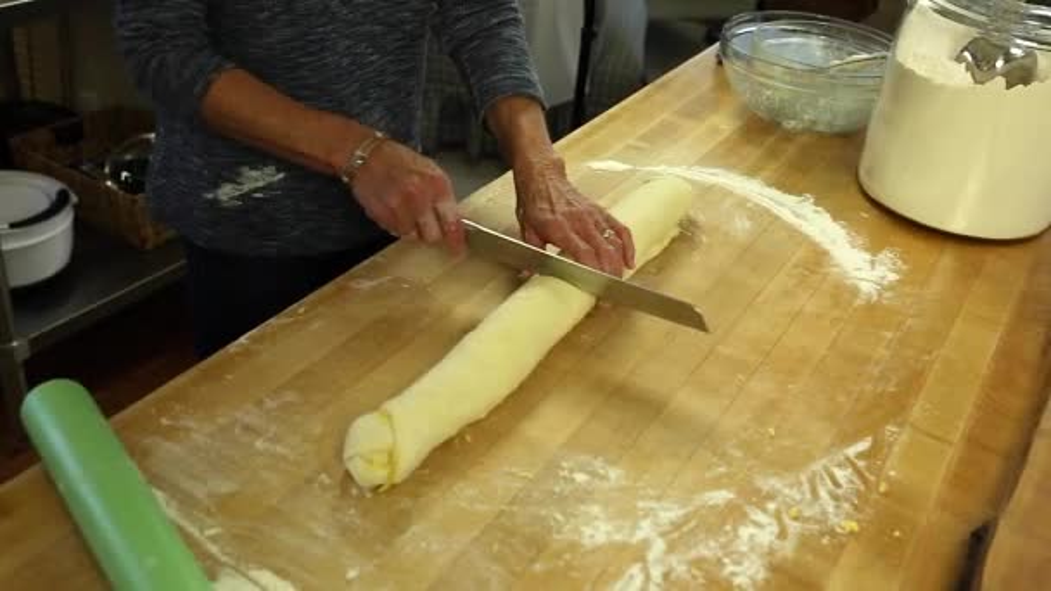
Tell me how far into the scene the rolled dough log sits, measured from the camera.
Options: 71 cm | 144 cm
=> 144 cm
does the glass mixing bowl exceed 90 cm in distance from the camera
Options: Yes | No
=> Yes
What's the distance from my viewpoint to the knife?
Options: 258 cm | 151 cm
=> 151 cm
point <875, 2> further from lens than the wicker basket
Options: Yes | No
=> Yes
Depth estimate for point <813, 413>, please.
Options: 86 cm | 146 cm
=> 146 cm
